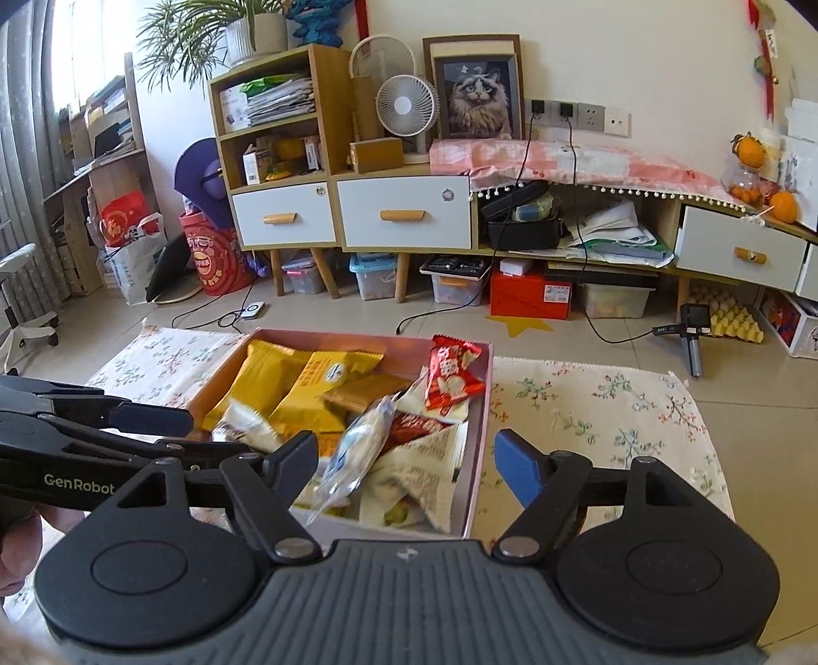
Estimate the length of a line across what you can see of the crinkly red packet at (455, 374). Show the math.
Physical span ≈ 3.8 cm
Edge pixels: (429, 371), (475, 377)
Apparent span = √((475 − 429)² + (377 − 371)²) = 46 px
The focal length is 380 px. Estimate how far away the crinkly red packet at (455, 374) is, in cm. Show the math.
Depth = focal length × physical span ÷ apparent span = 380 × 3.8 ÷ 46 = 31.4 cm
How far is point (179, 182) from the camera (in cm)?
104.0
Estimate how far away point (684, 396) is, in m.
0.31
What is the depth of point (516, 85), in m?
0.87
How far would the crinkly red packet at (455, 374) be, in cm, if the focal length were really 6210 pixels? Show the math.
Depth = focal length × physical span ÷ apparent span = 6210 × 3.8 ÷ 46 = 513.0 cm
